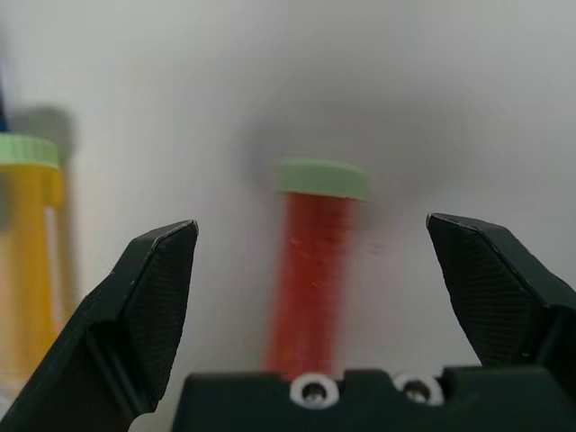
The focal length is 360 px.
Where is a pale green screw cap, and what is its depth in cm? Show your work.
Location: (301, 175)
Edges: (321, 195), (325, 161)
Apparent span = √((325 − 321)² + (195 − 161)²) = 34 px
Real span ≈ 1.1 cm
Depth = focal length × real span ÷ apparent span = 360 × 1.1 ÷ 34 = 11.6 cm
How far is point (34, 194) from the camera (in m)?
0.138
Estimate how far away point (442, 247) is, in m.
0.095
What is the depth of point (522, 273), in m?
0.065
